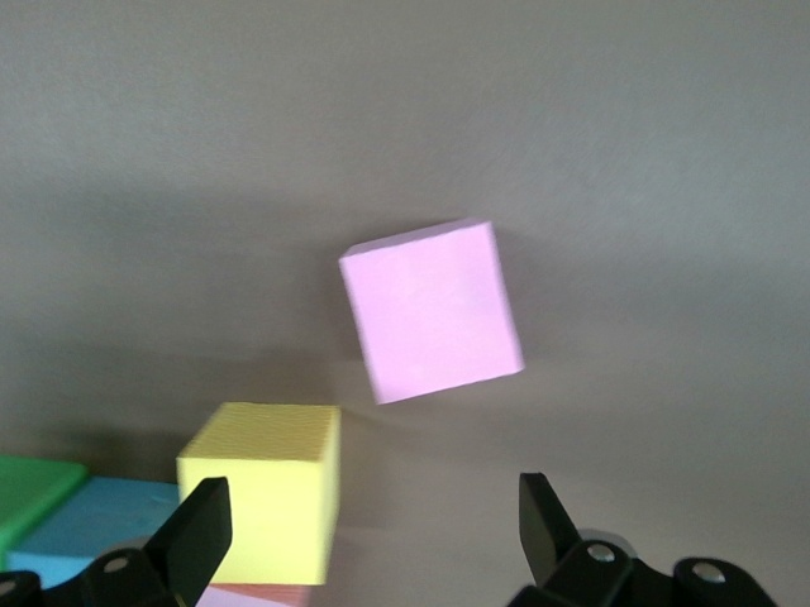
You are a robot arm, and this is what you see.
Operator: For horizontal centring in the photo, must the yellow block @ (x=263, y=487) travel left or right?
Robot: right
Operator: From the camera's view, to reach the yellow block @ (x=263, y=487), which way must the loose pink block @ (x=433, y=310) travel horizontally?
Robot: left
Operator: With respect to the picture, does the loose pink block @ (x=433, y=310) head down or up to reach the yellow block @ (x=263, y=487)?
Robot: down
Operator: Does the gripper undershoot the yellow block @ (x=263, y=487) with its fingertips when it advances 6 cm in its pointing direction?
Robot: No.
